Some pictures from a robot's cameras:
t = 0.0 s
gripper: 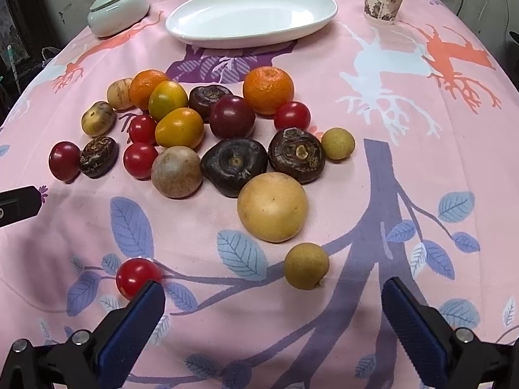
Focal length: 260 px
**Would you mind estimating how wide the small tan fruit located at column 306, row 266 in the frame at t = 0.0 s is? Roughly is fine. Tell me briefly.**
Probably around 27 millimetres.

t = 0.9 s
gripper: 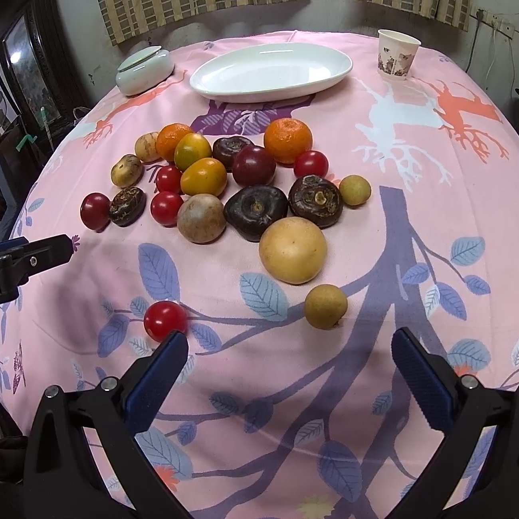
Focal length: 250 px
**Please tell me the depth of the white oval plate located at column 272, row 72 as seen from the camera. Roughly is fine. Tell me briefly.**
Looks like 319 millimetres.

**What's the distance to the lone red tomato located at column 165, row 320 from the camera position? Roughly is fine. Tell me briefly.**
About 144 millimetres from the camera.

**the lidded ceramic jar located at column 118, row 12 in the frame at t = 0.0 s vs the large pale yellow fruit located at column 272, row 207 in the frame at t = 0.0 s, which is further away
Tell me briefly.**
I'd go with the lidded ceramic jar.

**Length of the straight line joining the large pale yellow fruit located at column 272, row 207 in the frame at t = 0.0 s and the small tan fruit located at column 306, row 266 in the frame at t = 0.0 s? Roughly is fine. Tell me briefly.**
Roughly 40 millimetres.

